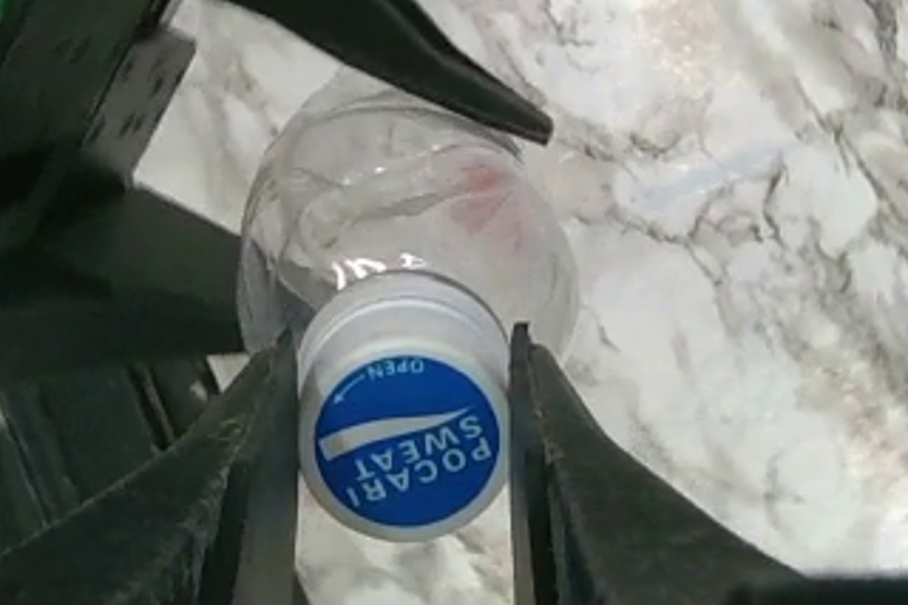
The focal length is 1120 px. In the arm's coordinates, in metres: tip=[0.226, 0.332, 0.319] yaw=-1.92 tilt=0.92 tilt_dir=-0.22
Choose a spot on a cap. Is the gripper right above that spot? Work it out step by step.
Cap: at (404, 356)
Spot straight below the gripper: (407, 366)
Gap right in the picture: about 0.003 m
Gap up in the picture: about 0.002 m
Picture right, in the arm's axes = (cos(yaw), sin(yaw)) = (cos(-1.92), sin(-1.92)) = (-0.342, -0.940)
Picture up, in the arm's axes = (-sin(yaw), cos(yaw)) = (0.940, -0.342)
Move = gap right * picture right + gap up * picture up = 0.003 * (-0.342, -0.940) + 0.002 * (0.940, -0.342) = (0.001, -0.004) m
New position = tip + move = (0.226, 0.332) + (0.001, -0.004) = (0.227, 0.328) m
Distance to move = sqrt(0.001^2 + (-0.004)^2) = 0.004 m
Lined up (within 0.02 m)? 0.004 < 0.02, so yes
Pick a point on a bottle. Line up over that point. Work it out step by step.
Bottle: at (404, 242)
Spot straight below the gripper: (407, 366)
Gap right in the picture: about -0.007 m
Gap up in the picture: about 0.017 m
Picture right, in the arm's axes = (cos(yaw), sin(yaw)) = (cos(-1.92), sin(-1.92)) = (-0.342, -0.940)
Picture up, in the arm's axes = (-sin(yaw), cos(yaw)) = (0.940, -0.342)
Move = gap right * picture right + gap up * picture up = -0.007 * (-0.342, -0.940) + 0.017 * (0.940, -0.342) = (0.018, 0.001) m
New position = tip + move = (0.226, 0.332) + (0.018, 0.001) = (0.244, 0.333) m
Distance to move = sqrt(0.018^2 + 0.001^2) = 0.018 m
Lined up before moving (within 0.02 m)? 0.018 < 0.02, so yes
